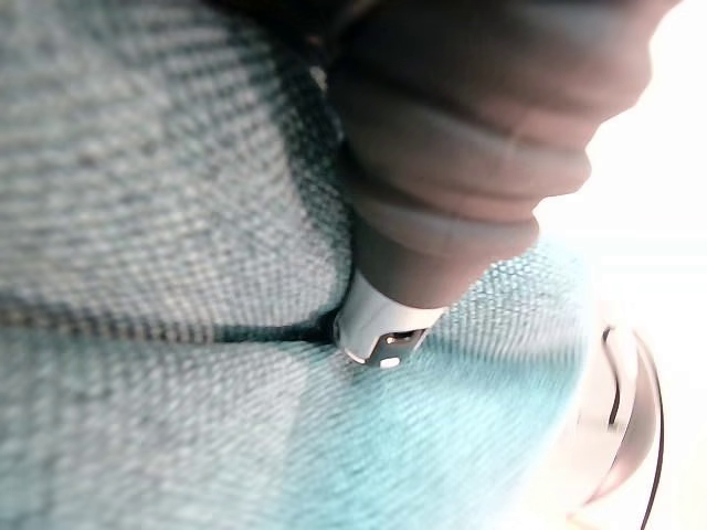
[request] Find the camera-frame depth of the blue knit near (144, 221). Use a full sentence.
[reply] The distance from the camera to the blue knit near (144, 221) is 2.2 inches.
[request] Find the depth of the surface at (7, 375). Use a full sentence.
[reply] The distance from the camera to the surface at (7, 375) is 1.9 inches.
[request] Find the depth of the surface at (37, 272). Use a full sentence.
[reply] The distance from the camera to the surface at (37, 272) is 2.0 inches.
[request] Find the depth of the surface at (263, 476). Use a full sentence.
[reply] The distance from the camera to the surface at (263, 476) is 2.8 inches.
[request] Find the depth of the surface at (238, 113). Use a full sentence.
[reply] The distance from the camera to the surface at (238, 113) is 2.3 inches.
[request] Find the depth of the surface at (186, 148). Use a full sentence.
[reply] The distance from the camera to the surface at (186, 148) is 2.2 inches.
